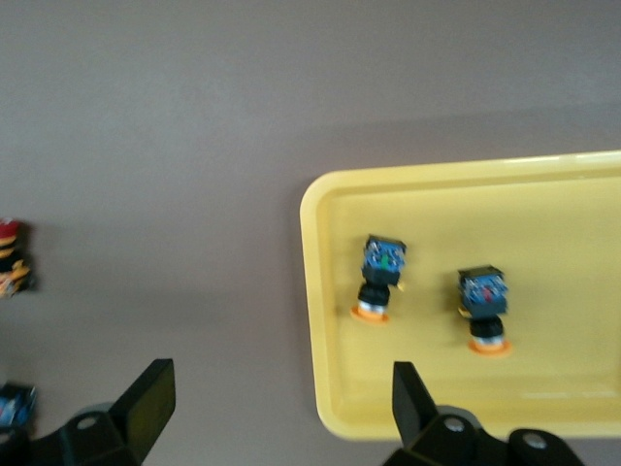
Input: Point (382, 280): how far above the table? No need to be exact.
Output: It's 29mm up.
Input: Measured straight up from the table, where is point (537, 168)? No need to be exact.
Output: It's 28mm up.
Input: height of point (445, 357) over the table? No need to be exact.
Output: It's 0mm up.
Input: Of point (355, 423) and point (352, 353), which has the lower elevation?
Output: Point (352, 353) is lower.
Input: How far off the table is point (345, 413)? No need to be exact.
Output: Its height is 17mm.
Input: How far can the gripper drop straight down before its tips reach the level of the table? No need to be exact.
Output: The tips are 210mm up.
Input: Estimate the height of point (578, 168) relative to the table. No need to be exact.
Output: Its height is 25mm.
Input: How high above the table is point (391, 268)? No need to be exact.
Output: Its height is 29mm.
